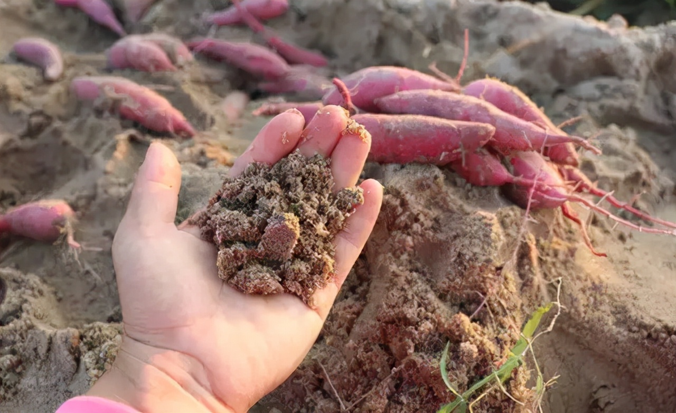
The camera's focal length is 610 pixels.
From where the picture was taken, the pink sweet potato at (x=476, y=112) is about 0.45 m away.
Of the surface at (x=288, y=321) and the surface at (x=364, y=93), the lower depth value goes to the surface at (x=288, y=321).
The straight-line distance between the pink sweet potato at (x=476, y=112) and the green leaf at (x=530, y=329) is 0.17 m.
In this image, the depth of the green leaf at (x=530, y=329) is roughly 0.36 m.
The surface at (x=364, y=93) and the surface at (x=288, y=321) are 0.21 m apart.
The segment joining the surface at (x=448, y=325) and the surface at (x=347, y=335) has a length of 0.07 m.
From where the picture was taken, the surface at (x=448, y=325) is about 0.38 m away.
